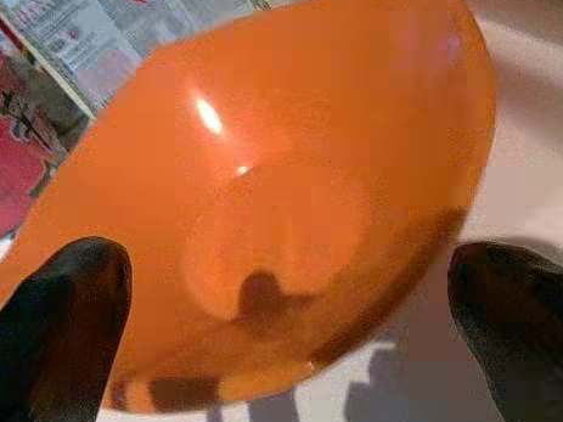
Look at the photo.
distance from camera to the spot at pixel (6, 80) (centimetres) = 31.9
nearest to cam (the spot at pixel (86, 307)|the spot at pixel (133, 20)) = spot at pixel (86, 307)
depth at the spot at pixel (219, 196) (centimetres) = 24.2
